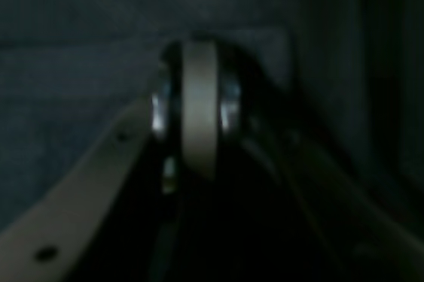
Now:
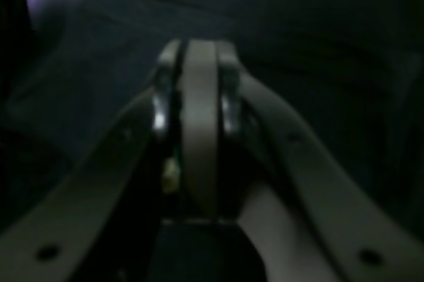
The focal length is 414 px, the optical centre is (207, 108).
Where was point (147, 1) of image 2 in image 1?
out of view
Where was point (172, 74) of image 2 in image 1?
on the gripper
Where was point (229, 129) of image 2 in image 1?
on the gripper
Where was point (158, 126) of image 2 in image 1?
on the gripper
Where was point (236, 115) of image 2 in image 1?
on the gripper
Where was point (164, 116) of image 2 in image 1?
on the gripper
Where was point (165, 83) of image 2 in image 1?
on the gripper
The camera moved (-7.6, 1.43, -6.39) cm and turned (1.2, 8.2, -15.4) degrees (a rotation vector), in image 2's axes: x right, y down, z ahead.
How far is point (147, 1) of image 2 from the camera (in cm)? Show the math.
Match in image 1: out of view, so can't triangulate
Depth by eye ≈ 21.1 cm
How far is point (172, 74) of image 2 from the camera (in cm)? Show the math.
Match in image 1: it moves with the camera, so can't triangulate
Depth by eye ≈ 10.2 cm
